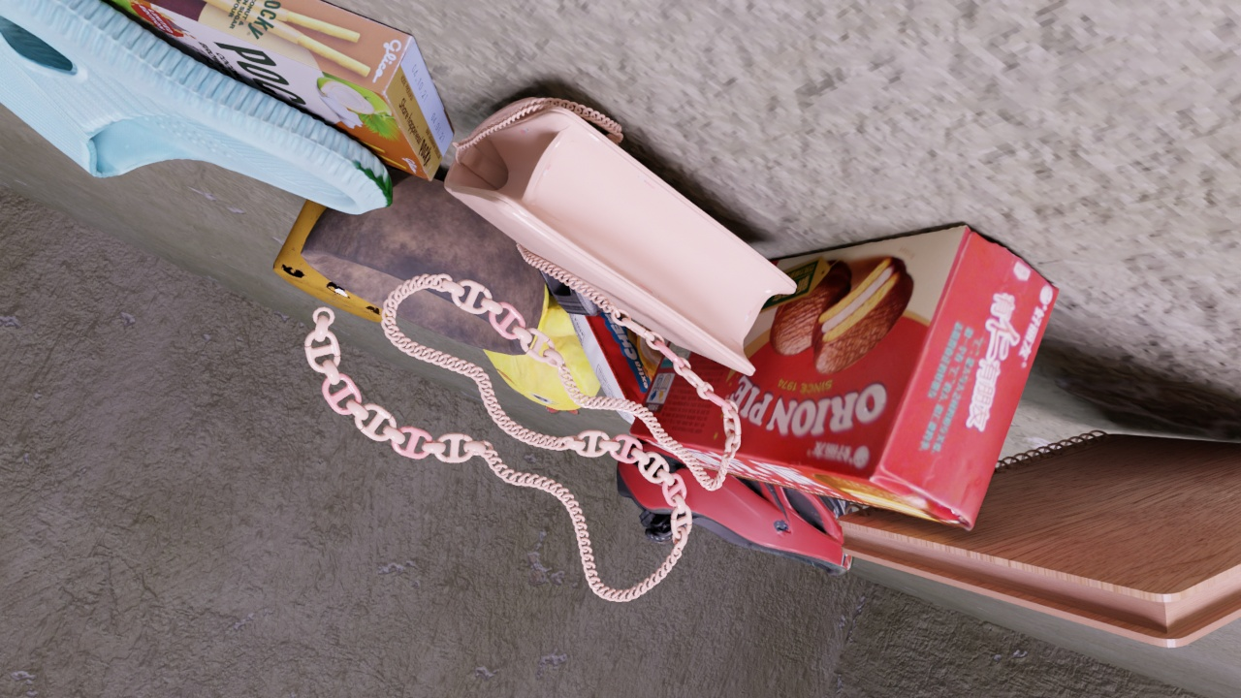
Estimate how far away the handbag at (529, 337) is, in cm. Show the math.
Edges: (319, 307), (656, 587)
Real size ≈ 20.8 cm
Size in pixels = √((656 − 319)² + (587 − 307)²) = 438 px
Focal length ≈ 890 px
Depth = focal length × real size ÷ size in pixels = 890 × 20.8 ÷ 438 = 42.3 cm
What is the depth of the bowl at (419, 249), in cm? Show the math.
Edges: (323, 212), (537, 327)
Real size ≈ 16.3 cm
Size in pixels = √((537 − 323)² + (327 − 212)²) = 243 px
Depth = focal length × real size ÷ size in pixels = 890 × 16.3 ÷ 243 = 59.7 cm
